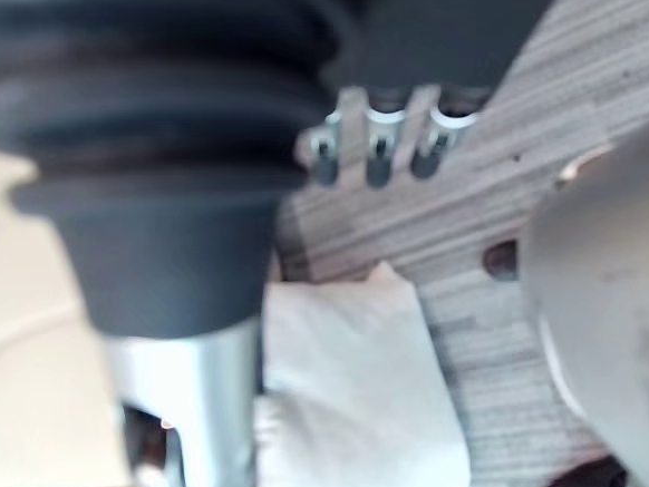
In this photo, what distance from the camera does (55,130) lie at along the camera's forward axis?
46mm

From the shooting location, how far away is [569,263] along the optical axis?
129 millimetres

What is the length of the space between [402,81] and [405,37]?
0.01 m

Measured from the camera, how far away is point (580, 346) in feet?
0.41

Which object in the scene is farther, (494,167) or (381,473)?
(494,167)

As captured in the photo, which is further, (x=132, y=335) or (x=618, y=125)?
(x=618, y=125)

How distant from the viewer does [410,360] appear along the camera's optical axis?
429 millimetres

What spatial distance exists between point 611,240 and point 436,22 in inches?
3.91

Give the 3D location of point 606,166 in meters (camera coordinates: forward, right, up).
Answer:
(0.134, 0.113, 0.031)

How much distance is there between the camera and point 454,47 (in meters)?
0.07

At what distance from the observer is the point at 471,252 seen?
1.794 feet

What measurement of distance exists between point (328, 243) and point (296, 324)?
348mm

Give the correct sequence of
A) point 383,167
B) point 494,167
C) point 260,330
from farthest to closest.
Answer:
point 494,167
point 383,167
point 260,330

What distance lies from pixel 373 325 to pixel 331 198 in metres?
0.35

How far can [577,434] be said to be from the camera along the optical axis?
445mm

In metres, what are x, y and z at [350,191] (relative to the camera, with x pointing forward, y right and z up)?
(0.674, 0.053, 0.105)

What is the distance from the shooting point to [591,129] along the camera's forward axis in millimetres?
504

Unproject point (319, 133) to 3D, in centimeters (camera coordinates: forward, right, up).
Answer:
(12.7, -0.2, 4.1)

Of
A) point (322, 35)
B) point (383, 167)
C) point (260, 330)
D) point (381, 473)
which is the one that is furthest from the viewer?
point (381, 473)

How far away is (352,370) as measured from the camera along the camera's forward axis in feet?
1.19

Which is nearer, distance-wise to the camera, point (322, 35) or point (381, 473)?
point (322, 35)

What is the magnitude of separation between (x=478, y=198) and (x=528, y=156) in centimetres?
9.5

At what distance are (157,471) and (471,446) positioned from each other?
0.57 meters
